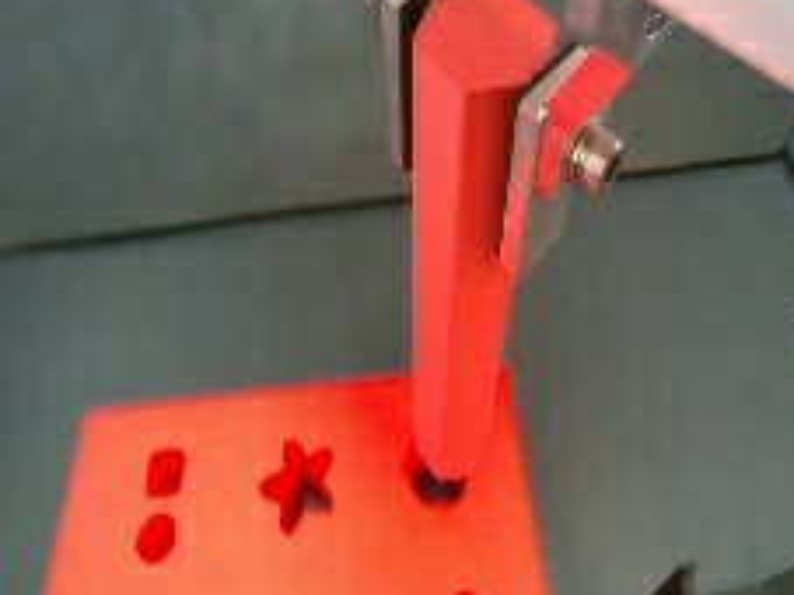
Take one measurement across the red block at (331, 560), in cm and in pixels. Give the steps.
True span ≈ 22.7 cm
Opposite edges: (54, 560), (536, 560)
Apparent span = 536 - 54 = 482 px
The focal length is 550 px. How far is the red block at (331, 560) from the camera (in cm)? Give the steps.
Distance from the camera = focal length × true span / apparent span = 550 × 22.7 / 482 = 25.9 cm
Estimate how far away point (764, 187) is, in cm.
44.8
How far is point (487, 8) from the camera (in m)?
0.127
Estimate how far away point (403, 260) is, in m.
0.404
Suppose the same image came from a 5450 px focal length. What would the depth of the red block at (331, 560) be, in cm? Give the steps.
Distance from the camera = focal length × true span / apparent span = 5450 × 22.7 / 482 = 256.7 cm
